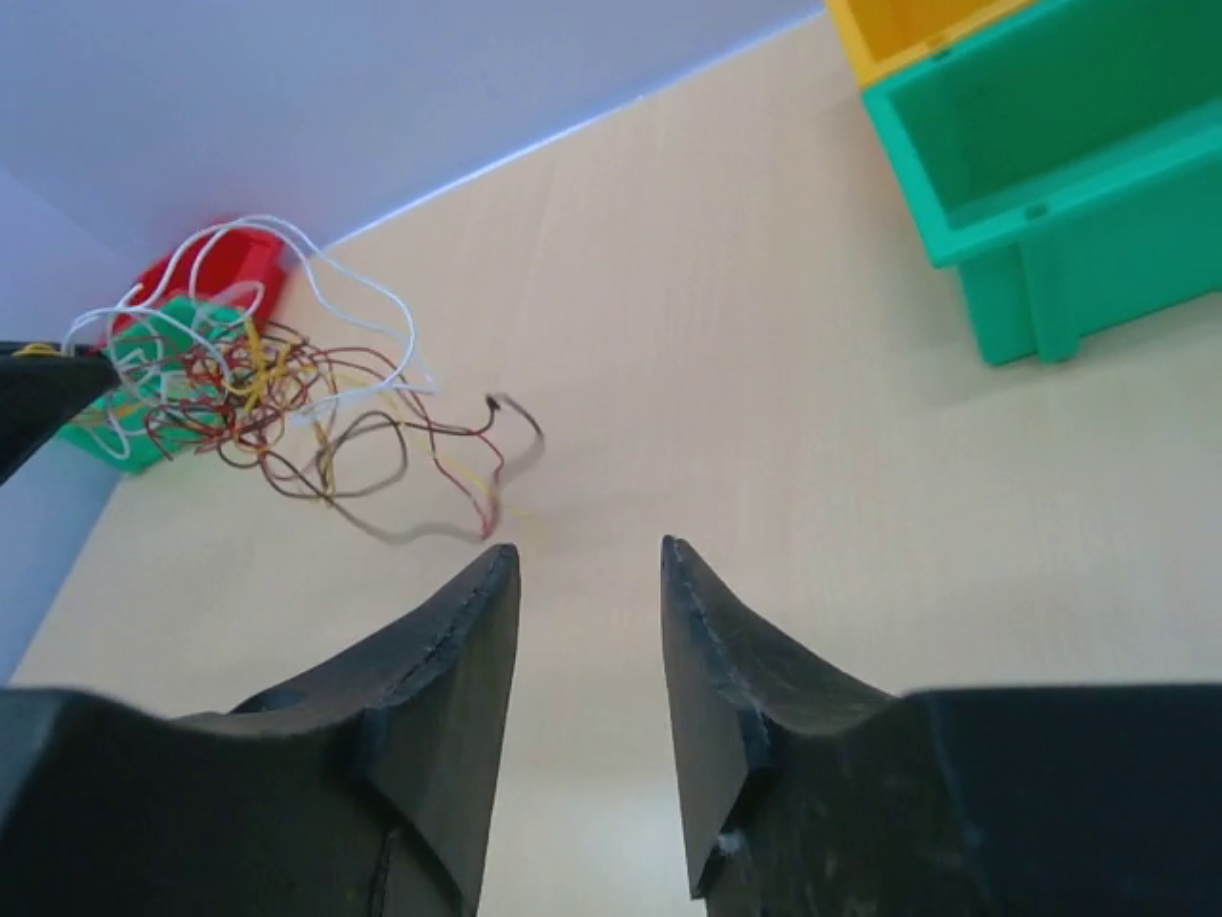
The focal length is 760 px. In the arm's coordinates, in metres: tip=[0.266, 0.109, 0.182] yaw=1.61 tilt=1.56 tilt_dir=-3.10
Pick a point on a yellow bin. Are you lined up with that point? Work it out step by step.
Yellow bin: pixel (888, 37)
Spot straight below the gripper: (853, 778)
Gap right in the image ≈ 0.113 m
Gap up in the image ≈ 0.354 m
Image right, in the arm's axes = (cos(yaw), sin(yaw)) = (cos(1.61), sin(1.61)) = (-0.039, 0.999)
Image up, in the arm's axes = (-sin(yaw), cos(yaw)) = (-0.999, -0.039)
Move = gap right × image right + gap up × image up = 0.113 × (-0.039, 0.999) + 0.354 × (-0.999, -0.039) = (-0.358, 0.099) m
New position = tip + move = (0.266, 0.109) + (-0.358, 0.099) = (-0.092, 0.208) m
Distance to move = √((-0.358)² + 0.099²) = 0.371 m
Lined up (within 0.02 m)? 0.371 ≥ 0.02, so no
